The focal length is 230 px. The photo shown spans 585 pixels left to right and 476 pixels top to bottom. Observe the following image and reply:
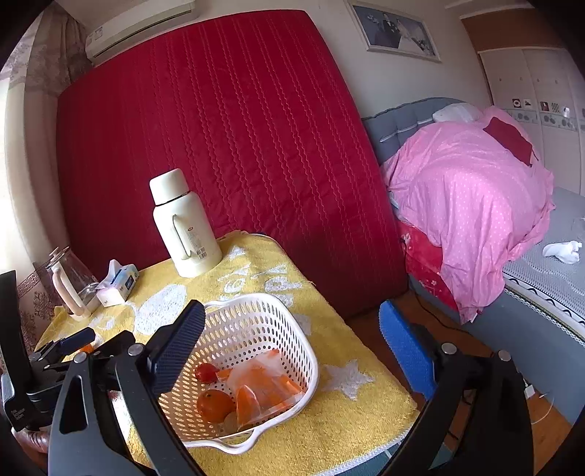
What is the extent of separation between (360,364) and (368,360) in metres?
0.011

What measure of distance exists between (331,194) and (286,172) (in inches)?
9.20

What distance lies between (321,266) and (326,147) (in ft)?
1.909

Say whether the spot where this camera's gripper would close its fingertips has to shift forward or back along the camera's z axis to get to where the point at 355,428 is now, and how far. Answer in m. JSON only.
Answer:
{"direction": "forward", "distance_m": 0.019}

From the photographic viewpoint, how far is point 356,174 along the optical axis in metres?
1.059

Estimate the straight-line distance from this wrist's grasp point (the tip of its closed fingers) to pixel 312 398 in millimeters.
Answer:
143

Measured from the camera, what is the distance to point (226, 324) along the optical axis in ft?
0.841

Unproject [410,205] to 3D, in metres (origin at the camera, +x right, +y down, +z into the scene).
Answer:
(0.644, -0.184, 1.069)

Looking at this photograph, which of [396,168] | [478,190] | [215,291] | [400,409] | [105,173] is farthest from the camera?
[396,168]

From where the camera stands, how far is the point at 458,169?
27.97 inches

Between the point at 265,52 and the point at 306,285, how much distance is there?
4.035 ft

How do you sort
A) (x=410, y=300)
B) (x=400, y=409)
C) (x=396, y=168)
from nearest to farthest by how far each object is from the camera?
(x=400, y=409) < (x=410, y=300) < (x=396, y=168)

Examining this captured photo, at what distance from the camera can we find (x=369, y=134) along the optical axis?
1238mm

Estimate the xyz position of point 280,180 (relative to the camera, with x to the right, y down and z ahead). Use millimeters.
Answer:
(-39, -273, 1006)

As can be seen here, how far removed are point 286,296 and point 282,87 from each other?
1.052 meters

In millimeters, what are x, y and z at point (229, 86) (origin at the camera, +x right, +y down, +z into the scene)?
(-298, -764, 905)

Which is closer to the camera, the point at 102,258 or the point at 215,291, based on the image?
the point at 215,291

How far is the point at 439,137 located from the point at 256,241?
1184 mm

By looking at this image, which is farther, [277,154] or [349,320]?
[349,320]

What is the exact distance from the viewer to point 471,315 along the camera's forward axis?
0.655 m

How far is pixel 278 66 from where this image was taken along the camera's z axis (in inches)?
36.76

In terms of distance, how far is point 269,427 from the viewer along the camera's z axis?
4.55 inches

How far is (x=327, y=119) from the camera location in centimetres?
101.3

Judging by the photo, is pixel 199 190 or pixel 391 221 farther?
pixel 391 221

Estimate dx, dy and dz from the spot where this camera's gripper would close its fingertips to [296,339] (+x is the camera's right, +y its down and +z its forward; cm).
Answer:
(0.5, 5.9, 7.2)

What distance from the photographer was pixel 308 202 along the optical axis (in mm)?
1033

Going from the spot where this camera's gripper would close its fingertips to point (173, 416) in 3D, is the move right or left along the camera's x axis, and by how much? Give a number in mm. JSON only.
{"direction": "left", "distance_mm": 114}
